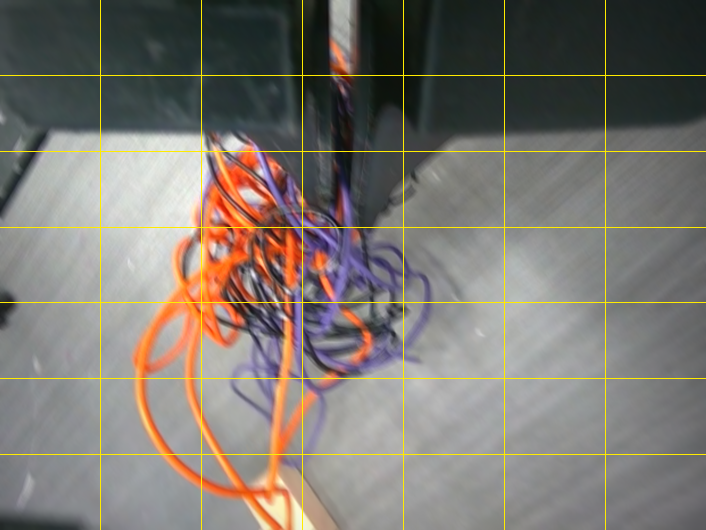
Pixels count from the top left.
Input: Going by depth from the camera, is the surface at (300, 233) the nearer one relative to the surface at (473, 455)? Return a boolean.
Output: true
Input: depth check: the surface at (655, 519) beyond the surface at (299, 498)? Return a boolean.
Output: false
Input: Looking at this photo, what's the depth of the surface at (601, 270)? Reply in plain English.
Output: Close to 170mm.
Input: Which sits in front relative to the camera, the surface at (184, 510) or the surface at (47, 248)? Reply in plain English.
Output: Looks like the surface at (184, 510).
